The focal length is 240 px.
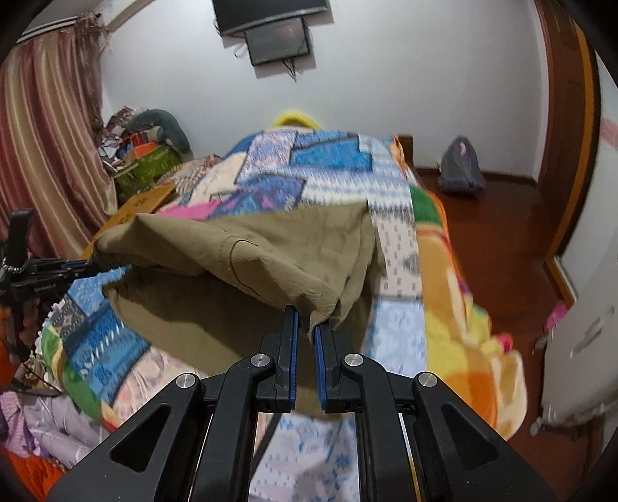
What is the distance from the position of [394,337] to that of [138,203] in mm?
1142

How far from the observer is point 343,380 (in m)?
0.070

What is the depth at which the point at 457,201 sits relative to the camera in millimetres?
1288

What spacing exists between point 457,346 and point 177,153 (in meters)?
2.161

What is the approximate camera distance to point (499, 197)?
1.255 metres

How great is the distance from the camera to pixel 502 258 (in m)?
0.899

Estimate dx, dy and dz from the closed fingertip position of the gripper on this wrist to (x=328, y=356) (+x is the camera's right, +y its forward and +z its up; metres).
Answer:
(0.008, -0.049, 0.001)

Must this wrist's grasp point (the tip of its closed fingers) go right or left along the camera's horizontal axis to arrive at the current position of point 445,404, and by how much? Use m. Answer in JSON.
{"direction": "right", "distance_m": 0.041}

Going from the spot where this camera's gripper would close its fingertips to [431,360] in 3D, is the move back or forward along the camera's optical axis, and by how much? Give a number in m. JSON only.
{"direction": "forward", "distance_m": 0.075}

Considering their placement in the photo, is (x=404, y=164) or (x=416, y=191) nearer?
(x=416, y=191)

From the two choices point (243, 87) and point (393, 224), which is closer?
point (393, 224)

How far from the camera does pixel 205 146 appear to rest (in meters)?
1.689

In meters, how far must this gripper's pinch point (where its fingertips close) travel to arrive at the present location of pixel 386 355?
0.144

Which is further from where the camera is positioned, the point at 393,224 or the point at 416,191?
the point at 416,191

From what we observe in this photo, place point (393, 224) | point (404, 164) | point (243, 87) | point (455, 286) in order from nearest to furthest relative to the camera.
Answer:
point (455, 286) < point (393, 224) < point (404, 164) < point (243, 87)

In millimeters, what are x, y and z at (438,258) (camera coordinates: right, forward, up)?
(213, 331, -4)

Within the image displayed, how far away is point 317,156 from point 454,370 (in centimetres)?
63.1

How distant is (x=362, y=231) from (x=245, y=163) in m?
0.585

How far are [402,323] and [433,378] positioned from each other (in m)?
0.210

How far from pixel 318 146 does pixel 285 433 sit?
2.475 ft

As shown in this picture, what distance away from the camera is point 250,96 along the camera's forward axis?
54.86 inches

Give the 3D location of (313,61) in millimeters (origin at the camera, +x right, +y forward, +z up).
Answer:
(75, 1172, 1267)

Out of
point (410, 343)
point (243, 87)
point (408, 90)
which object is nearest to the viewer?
point (410, 343)

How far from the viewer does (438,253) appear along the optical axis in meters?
0.340

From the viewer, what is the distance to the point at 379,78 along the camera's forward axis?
1.179 m

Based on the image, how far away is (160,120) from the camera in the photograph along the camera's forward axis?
1.403 metres

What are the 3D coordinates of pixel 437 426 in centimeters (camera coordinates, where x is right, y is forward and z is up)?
(3.6, 4.4, -4.5)
